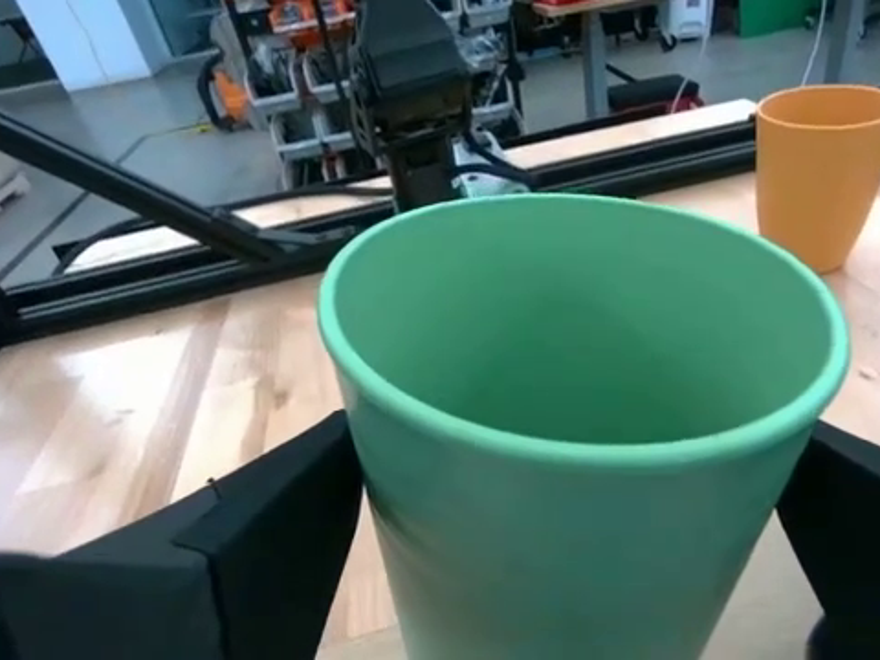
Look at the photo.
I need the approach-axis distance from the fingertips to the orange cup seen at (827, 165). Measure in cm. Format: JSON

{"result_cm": 25.1}

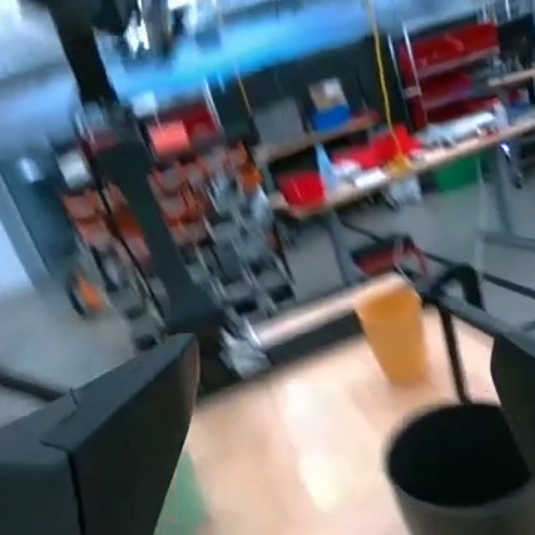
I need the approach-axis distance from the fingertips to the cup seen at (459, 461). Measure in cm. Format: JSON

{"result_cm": 10.8}

